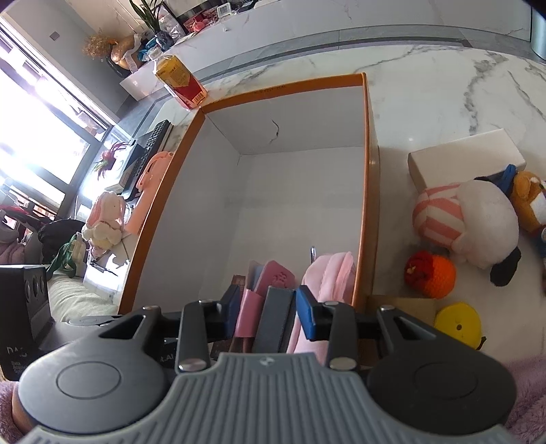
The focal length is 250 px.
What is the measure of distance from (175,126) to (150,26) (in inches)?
69.64

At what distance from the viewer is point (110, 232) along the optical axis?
1.436 ft

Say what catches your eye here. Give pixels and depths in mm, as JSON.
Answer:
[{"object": "orange knitted ball", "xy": [435, 279], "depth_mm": 188}, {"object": "white carton", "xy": [467, 157], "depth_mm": 220}, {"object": "pink card holder", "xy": [250, 314], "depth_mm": 196}]

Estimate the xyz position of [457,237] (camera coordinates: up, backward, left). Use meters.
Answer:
(-0.007, -0.181, -0.163)

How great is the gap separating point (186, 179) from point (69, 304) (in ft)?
1.876

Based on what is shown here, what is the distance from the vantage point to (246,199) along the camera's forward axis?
13.65 inches

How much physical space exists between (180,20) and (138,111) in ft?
3.087

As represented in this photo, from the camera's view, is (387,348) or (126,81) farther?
(126,81)

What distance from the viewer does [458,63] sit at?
305mm

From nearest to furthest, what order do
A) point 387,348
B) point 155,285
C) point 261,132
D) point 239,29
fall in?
point 387,348, point 155,285, point 261,132, point 239,29

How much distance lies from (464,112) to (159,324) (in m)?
0.433

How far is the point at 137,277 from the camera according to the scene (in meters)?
0.231

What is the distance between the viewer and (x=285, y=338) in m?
0.171

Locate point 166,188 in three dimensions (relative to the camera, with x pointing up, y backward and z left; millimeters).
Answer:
(45, -269, 117)

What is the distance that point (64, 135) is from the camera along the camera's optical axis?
1.838 metres

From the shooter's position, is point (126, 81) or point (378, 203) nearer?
point (378, 203)

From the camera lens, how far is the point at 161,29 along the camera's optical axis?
1495mm

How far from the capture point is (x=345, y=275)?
0.176 m
